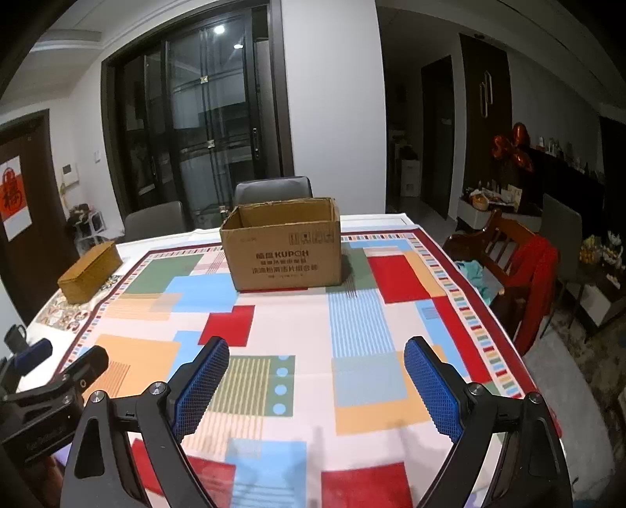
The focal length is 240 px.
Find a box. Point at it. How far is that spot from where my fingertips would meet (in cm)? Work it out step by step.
Where the fingertips would meet: at (318, 335), depth ≈ 12.9 cm
Box: at (277, 244), depth ≈ 44.7 cm
Forward = object depth - fingertip depth = 44.7 - 12.9 = 31.8 cm
Right of the fingertips ≈ -7.5 cm
Down from the fingertips ≈ -8.2 cm
Total distance = sqrt(forward^2 + right^2 + down^2) = sqrt(31.8^2 + (-7.5)^2 + (-8.2)^2) = 33.7 cm
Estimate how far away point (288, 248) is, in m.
0.452
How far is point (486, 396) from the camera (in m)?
0.061
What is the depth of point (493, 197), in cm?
185.6
